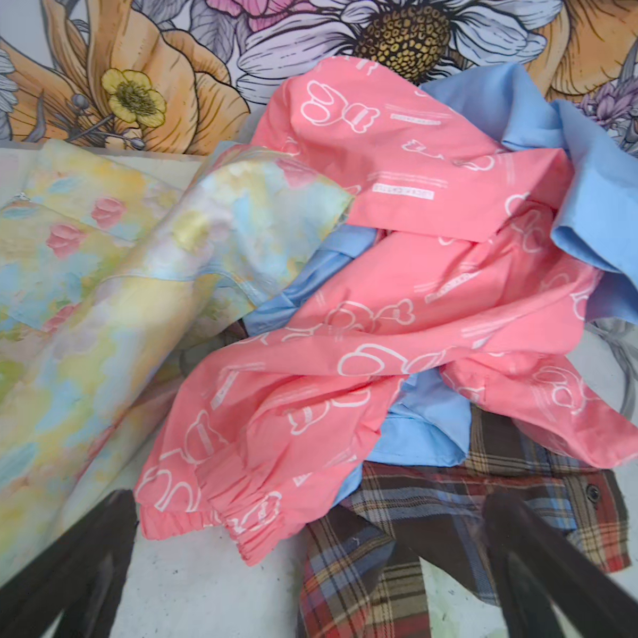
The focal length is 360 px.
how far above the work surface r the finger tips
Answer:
18.6 cm
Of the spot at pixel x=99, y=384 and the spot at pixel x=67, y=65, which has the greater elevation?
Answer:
the spot at pixel x=99, y=384
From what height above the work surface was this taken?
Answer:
29.0 cm
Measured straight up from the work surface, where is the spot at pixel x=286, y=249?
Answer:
11.8 cm
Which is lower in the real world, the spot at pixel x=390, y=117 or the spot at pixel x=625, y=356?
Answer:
the spot at pixel x=625, y=356
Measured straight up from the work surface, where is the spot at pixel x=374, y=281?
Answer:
10.4 cm
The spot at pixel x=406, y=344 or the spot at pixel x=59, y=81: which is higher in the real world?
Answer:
the spot at pixel x=406, y=344
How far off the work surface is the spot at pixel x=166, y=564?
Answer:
0.0 cm
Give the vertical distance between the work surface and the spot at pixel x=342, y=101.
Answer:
12.2 cm
